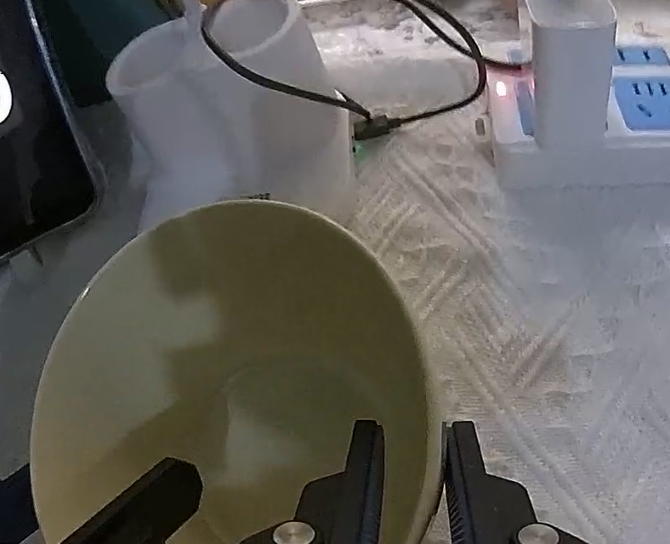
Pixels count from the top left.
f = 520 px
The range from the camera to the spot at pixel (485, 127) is 0.22 metres.
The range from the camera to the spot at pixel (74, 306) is 0.14 metres.
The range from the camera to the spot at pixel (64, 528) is 0.12 metres.
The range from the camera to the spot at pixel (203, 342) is 0.17 metres.
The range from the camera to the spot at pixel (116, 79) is 0.20 metres.
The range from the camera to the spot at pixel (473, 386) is 0.16 metres.
